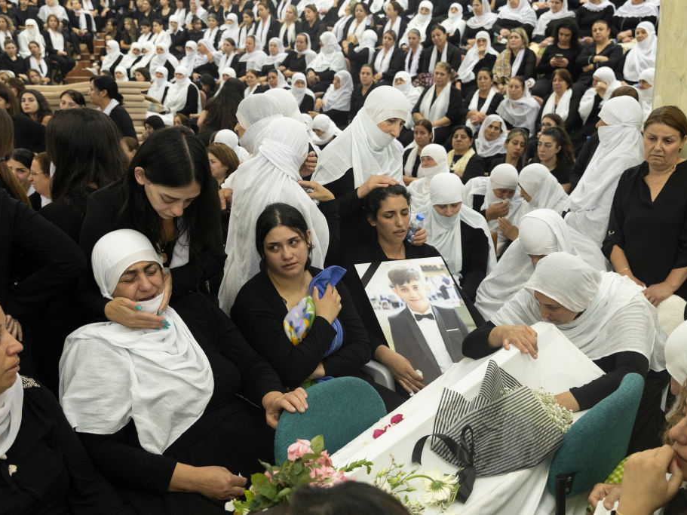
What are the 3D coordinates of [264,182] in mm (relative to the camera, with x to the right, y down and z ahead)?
(-375, -353, 3283)

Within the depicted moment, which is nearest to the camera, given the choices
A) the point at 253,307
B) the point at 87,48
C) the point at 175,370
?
the point at 175,370

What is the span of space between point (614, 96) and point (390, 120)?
2.59 metres

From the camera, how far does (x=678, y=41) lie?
381 cm

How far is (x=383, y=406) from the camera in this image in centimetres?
247

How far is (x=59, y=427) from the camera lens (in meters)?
2.06

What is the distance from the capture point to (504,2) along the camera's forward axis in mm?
13293

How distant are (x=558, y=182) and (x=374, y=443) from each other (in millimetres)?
4024

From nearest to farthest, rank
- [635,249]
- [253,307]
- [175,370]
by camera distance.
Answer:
[175,370] → [253,307] → [635,249]

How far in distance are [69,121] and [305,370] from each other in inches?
58.1

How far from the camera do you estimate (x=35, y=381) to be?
2072mm

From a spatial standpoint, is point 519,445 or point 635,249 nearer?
point 519,445

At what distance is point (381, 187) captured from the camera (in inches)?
148

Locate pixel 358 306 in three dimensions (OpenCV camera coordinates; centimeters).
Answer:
(8, 25, 348)

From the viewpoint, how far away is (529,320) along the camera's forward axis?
3009mm

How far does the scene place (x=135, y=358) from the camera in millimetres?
2380

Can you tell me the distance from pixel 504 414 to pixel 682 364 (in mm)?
735

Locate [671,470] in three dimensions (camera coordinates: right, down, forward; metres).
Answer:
(0.84, 0.54, 1.76)

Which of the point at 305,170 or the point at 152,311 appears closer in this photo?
the point at 152,311

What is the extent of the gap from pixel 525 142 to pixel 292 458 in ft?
17.5

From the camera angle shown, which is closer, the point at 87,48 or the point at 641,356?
the point at 641,356

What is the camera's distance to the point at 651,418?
2.93 metres

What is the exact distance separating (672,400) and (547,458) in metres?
0.94
